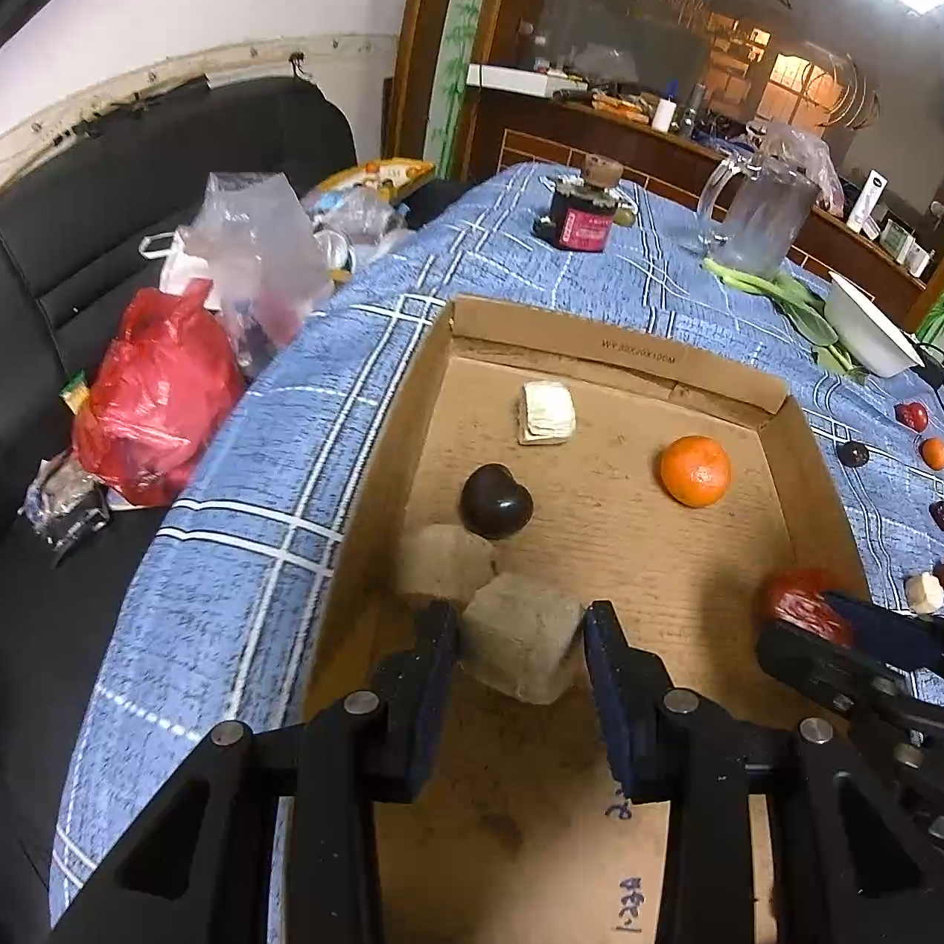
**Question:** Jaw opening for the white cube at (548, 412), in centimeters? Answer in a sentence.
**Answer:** The white cube at (548, 412) is approximately 2.4 centimeters in width.

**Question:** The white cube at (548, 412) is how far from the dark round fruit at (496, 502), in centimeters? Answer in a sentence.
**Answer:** Measured point to point, the dark round fruit at (496, 502) and the white cube at (548, 412) are 4.9 centimeters apart.

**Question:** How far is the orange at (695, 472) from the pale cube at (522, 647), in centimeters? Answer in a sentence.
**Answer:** The straight-line distance between the orange at (695, 472) and the pale cube at (522, 647) is 12.0 centimeters.

